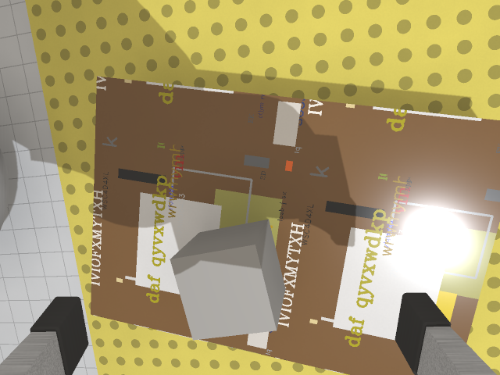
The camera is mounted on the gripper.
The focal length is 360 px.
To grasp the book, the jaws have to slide right.
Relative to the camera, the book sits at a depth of one hundred sixty-three millimetres.
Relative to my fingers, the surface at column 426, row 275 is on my right.
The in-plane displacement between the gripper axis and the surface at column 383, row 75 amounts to seventy-two millimetres right and seventy-one millimetres up.
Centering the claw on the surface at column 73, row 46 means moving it ninety-eight millimetres left and eighty-six millimetres up.
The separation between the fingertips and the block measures twenty-seven millimetres.
